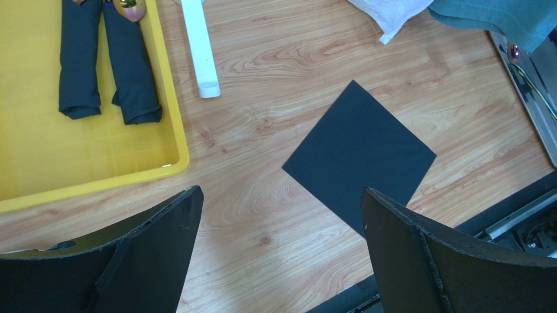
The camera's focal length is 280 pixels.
Sliding the dark cloth near [78, 97] over to the yellow bin near [68, 158] would move it in the image in this vertical direction: down.
The gripper lines up with the dark cloth near [78, 97] by moving to the left.
From the camera's view, the hand is located, with respect to the yellow bin near [68, 158], on the right.
